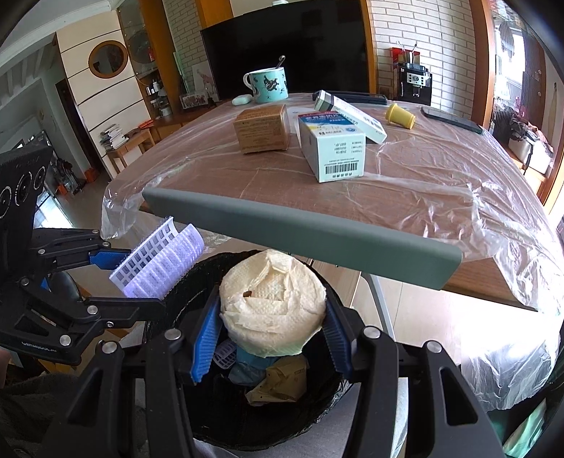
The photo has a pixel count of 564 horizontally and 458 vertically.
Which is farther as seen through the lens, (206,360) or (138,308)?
(138,308)

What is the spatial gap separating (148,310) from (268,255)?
0.083m

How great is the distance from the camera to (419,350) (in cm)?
6.6

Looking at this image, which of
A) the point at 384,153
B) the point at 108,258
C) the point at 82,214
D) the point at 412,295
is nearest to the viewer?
the point at 108,258

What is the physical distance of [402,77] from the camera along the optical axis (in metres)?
0.943

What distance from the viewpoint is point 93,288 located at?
1101 millimetres

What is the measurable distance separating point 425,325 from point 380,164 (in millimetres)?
905

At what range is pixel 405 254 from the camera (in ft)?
0.406

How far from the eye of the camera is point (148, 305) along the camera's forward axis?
111mm

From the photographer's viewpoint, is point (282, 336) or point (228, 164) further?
point (228, 164)

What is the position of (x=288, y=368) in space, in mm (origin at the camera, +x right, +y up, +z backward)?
(11, -200, -273)

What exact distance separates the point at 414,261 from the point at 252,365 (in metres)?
0.285

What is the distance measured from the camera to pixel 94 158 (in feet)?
7.848

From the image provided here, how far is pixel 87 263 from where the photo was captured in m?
0.130

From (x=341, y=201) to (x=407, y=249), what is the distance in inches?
2.94

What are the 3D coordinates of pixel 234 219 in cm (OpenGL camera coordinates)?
(-3.8, 0.7, -17.4)

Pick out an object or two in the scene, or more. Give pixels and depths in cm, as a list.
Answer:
- plastic sheet (445,183): 18.1 cm
- bin (319,410): 14.6 cm
- soft paper wad (272,309): 9.4 cm

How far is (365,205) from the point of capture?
0.173 metres
